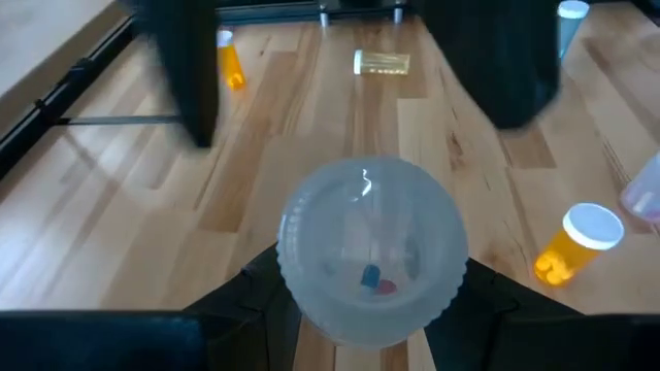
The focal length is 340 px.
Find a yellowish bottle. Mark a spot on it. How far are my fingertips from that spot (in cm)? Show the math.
Where the fingertips would meet: pixel (363, 246), depth ≈ 11.0 cm
Yellowish bottle: pixel (384, 63), depth ≈ 38.6 cm
Ahead = object depth - fingertip depth = 38.6 - 11.0 = 27.6 cm
Right of the fingertips ≈ 5.0 cm
Down from the fingertips ≈ -16.4 cm
Total distance = √(ahead² + right² + down²) = √(27.6² + 5.0² + (-16.4)²) = 32.5 cm
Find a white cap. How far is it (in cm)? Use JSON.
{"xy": [592, 225], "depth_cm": 17.9}
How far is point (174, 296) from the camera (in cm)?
24.4
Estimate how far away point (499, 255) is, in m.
0.24
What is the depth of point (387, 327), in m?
0.06
